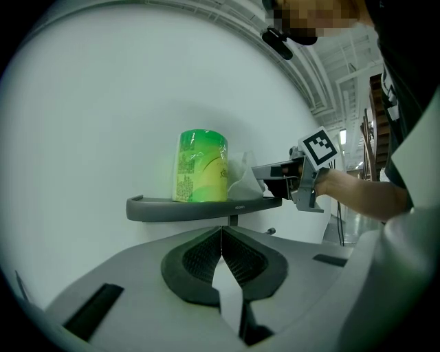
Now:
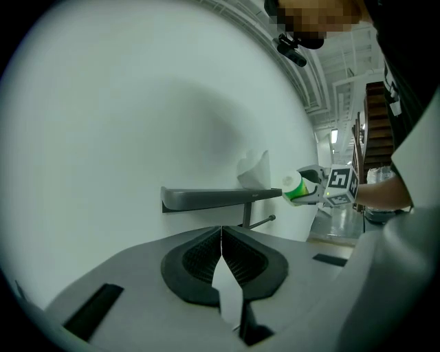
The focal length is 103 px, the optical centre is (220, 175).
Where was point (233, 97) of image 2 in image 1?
[227, 100]
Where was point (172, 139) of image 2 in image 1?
[158, 144]
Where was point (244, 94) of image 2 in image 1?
[240, 96]
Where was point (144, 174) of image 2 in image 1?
[128, 180]
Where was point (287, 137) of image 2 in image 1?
[292, 140]
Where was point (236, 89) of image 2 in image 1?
[231, 91]
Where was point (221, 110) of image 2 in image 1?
[213, 113]
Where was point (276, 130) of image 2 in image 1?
[278, 132]
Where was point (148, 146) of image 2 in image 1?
[133, 153]
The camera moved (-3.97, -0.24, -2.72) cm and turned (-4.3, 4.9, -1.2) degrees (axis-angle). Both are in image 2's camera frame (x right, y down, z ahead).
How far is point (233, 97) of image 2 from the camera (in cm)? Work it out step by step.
Match in image 1: (227, 100)
Lens distortion: too large to triangulate
Depth by eye ≈ 30.6 cm
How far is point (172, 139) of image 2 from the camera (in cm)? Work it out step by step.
Match in image 1: (158, 144)
Lens distortion: too large to triangulate
Depth by eye ≈ 19.6 cm
